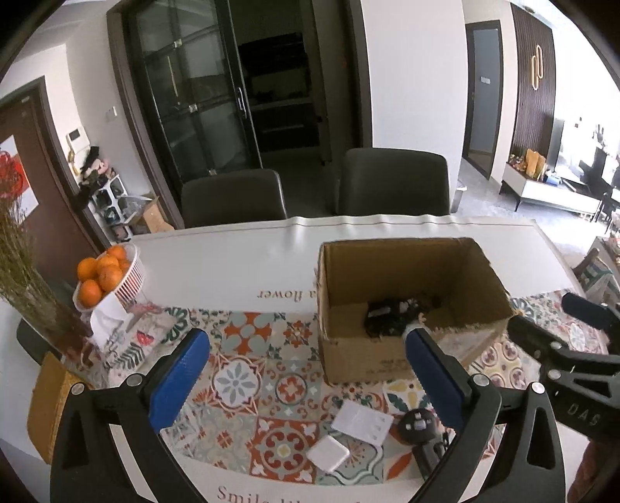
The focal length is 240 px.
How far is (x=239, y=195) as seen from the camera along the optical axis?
682 mm

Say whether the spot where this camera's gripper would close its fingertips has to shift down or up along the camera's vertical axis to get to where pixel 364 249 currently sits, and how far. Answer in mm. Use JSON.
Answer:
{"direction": "up", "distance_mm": 54}

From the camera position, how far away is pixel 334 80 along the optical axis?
1129mm

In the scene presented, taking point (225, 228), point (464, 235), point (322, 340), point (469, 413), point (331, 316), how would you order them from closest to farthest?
point (469, 413), point (322, 340), point (331, 316), point (464, 235), point (225, 228)

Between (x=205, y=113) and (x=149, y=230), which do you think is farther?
(x=149, y=230)

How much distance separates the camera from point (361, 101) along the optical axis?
1048 mm

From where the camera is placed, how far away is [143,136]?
1222 mm

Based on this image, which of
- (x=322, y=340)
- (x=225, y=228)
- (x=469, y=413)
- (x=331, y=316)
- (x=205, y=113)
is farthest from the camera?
(x=205, y=113)

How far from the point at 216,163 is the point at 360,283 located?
1.56 metres

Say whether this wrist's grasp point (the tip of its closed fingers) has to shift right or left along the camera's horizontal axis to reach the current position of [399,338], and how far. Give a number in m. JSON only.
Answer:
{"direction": "right", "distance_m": 0.089}

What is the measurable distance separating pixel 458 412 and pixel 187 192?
84.5 centimetres

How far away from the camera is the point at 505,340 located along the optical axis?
0.31 metres

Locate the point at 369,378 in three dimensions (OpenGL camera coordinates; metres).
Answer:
(0.089, -0.166, -0.305)

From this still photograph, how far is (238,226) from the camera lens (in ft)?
2.17

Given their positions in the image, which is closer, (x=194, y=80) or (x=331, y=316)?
(x=331, y=316)

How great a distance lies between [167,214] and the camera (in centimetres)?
168.3

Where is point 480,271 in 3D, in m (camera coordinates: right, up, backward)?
(0.248, -0.011, -0.276)

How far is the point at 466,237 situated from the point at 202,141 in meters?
1.67

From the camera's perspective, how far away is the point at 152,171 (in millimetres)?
1406

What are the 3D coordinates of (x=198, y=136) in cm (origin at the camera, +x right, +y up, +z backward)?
(-75.7, 87.7, -135.8)

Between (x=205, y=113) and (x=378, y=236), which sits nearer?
(x=378, y=236)

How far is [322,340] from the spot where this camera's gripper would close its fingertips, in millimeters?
104

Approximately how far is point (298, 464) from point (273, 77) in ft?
11.26

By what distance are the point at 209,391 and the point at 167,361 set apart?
0.33 meters

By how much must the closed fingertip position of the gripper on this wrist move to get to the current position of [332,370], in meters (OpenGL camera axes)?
(0.032, -0.099, -0.146)

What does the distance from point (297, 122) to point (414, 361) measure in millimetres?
3356

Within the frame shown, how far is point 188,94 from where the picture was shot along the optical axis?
1.12m
